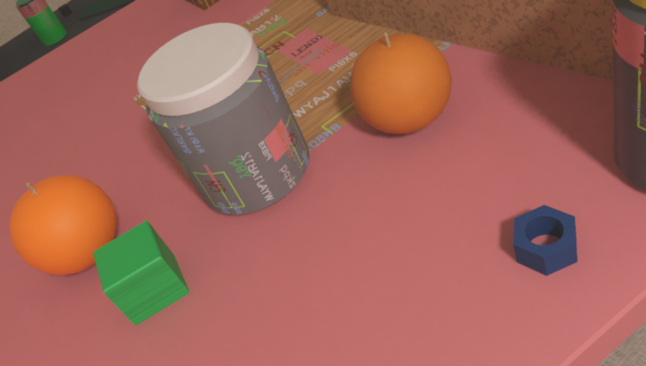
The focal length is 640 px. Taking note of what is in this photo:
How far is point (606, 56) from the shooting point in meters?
0.427

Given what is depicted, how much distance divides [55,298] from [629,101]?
39.6 cm

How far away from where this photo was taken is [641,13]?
11.51 inches

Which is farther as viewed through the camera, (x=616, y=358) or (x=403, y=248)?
(x=616, y=358)

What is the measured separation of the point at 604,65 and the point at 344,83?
19.9 centimetres

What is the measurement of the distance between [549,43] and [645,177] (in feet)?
0.452

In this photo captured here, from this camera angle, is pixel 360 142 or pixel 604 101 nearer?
pixel 604 101

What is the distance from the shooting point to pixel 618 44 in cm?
31.6

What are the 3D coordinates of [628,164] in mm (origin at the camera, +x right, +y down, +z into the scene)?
(172, -10, 361)

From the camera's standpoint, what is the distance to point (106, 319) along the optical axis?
43.3 centimetres

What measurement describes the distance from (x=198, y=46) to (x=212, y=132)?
0.063 meters

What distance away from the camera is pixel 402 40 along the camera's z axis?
0.434 meters

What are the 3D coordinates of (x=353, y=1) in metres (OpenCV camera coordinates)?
(0.027, -0.163, 0.577)

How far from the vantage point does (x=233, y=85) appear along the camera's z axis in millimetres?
392

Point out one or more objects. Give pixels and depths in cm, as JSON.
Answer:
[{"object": "nut", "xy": [542, 226], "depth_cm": 36.4}, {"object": "block", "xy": [139, 273], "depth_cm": 39.8}, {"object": "jar", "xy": [225, 117], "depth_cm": 39.6}]

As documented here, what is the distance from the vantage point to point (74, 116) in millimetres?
640

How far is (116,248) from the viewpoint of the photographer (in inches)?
16.42

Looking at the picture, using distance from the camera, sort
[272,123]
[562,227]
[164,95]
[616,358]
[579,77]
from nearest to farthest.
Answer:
1. [562,227]
2. [164,95]
3. [272,123]
4. [579,77]
5. [616,358]
